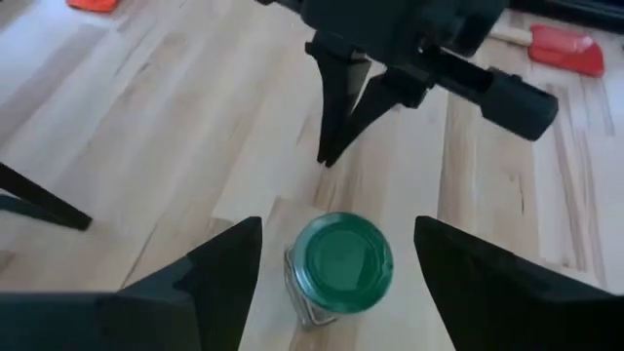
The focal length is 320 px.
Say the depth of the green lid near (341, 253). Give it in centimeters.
14.0 cm
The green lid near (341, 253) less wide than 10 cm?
yes
